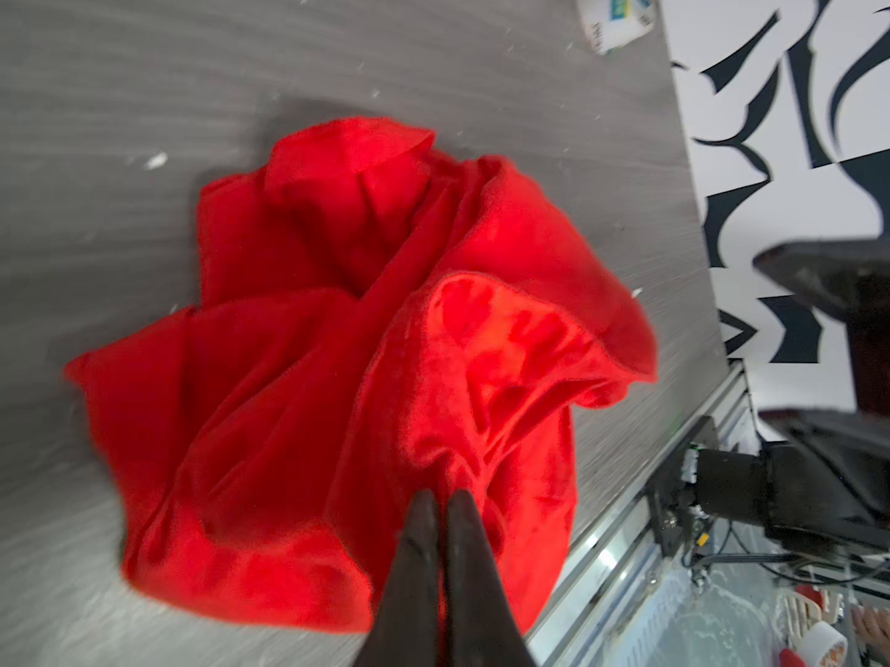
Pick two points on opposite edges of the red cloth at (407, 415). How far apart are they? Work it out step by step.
Physical span ≈ 19.3 cm
Edge pixels: (185, 309), (576, 496)
Span in the image = √((576 − 185)² + (496 − 309)²) = 433 px
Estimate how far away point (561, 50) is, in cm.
39.9
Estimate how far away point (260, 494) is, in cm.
13.3
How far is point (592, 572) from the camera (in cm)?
31.7
